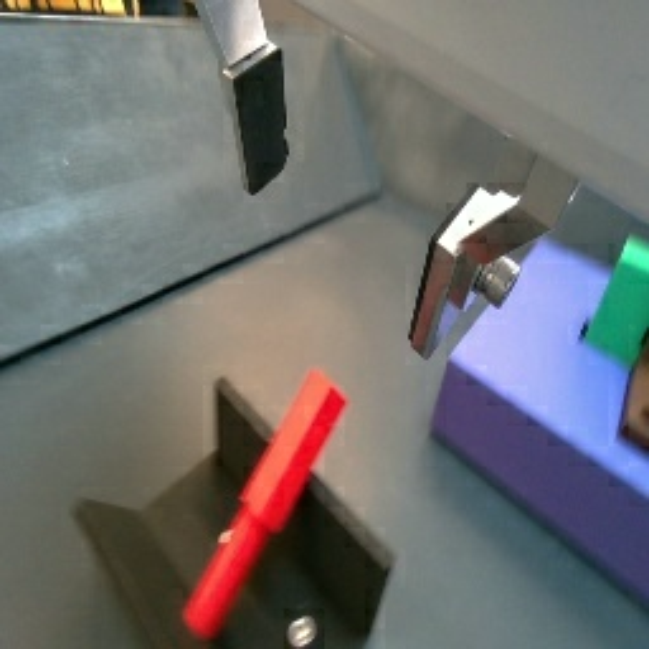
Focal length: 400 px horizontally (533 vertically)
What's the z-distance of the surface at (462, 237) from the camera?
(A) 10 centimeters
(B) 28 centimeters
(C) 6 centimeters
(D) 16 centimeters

A

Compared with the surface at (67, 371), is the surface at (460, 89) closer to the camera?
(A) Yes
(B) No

A

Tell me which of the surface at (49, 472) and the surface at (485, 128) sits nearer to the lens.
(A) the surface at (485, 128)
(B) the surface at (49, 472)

B

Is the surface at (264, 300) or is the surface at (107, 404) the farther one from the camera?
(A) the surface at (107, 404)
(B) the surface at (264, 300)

B

